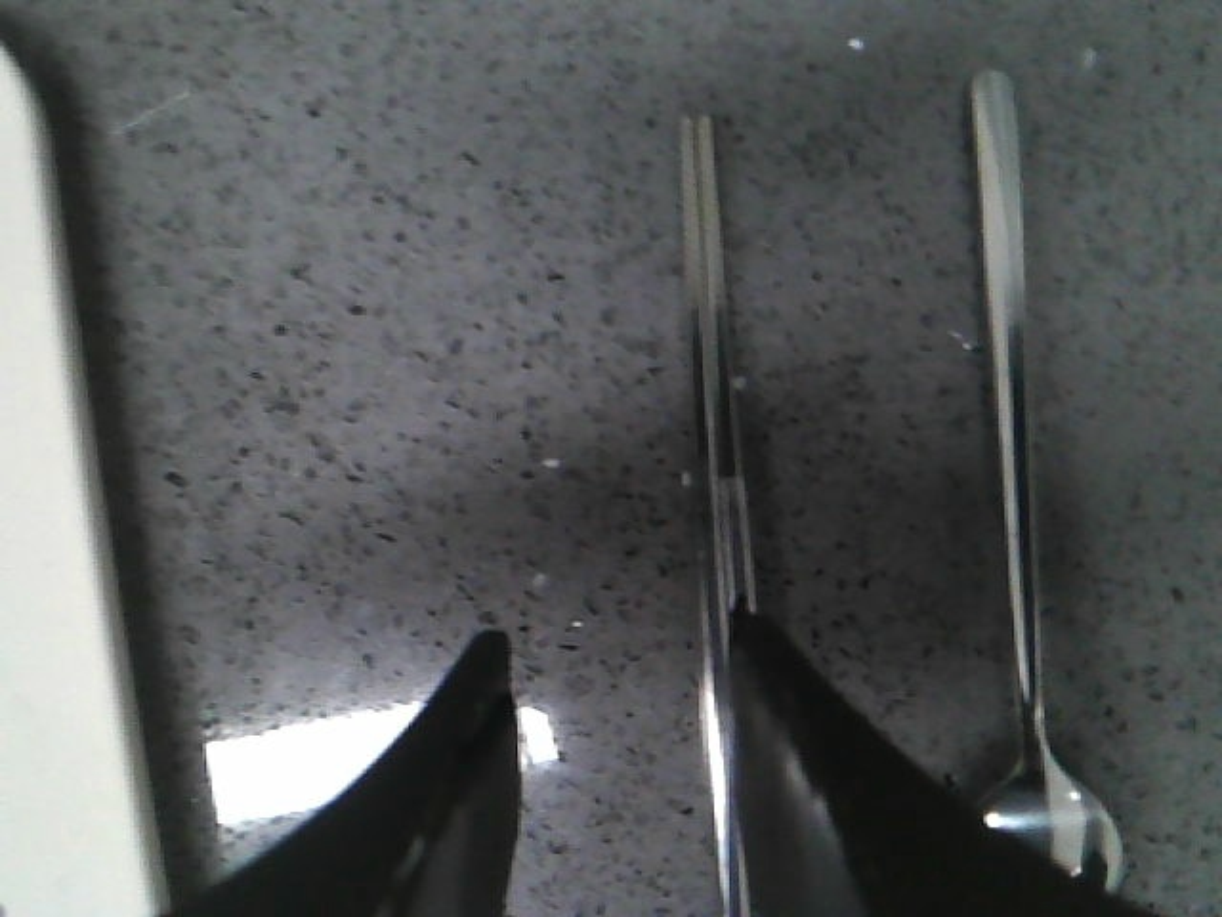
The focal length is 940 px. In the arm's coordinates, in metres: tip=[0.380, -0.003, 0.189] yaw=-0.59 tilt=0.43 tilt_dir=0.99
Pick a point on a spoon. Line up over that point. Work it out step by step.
Spoon: at (1037, 803)
Spot straight below the gripper: (627, 621)
Gap right in the picture: about 0.081 m
Gap up in the picture: about -0.037 m
Picture right, in the arm's axes = (cos(yaw), sin(yaw)) = (cos(-0.59), sin(-0.59)) = (0.831, -0.556)
Picture up, in the arm's axes = (-sin(yaw), cos(yaw)) = (0.556, 0.831)
Move = gap right * picture right + gap up * picture up = 0.081 * (0.831, -0.556) + (-0.037) * (0.556, 0.831) = (0.047, -0.076) m
Target = tip + move = (0.380, -0.003) + (0.047, -0.076) = (0.427, -0.079) m
Length of the move = sqrt(0.047^2 + (-0.076)^2) = 0.089 m
Lined up before moving (within 0.02 m)? 0.089 >= 0.02, so no
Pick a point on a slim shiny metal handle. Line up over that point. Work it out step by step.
Slim shiny metal handle: at (995, 115)
Spot straight below the gripper: (627, 621)
Gap right in the picture: about 0.078 m
Gap up in the picture: about 0.103 m
Picture right, in the arm's axes = (cos(yaw), sin(yaw)) = (cos(-0.59), sin(-0.59)) = (0.831, -0.556)
Picture up, in the arm's axes = (-sin(yaw), cos(yaw)) = (0.556, 0.831)
Move = gap right * picture right + gap up * picture up = 0.078 * (0.831, -0.556) + 0.103 * (0.556, 0.831) = (0.122, 0.042) m
Target = tip + move = (0.380, -0.003) + (0.122, 0.042) = (0.502, 0.039) m
Length of the move = sqrt(0.122^2 + 0.042^2) = 0.129 m
Lined up before moving (within 0.02 m)? 0.129 >= 0.02, so no
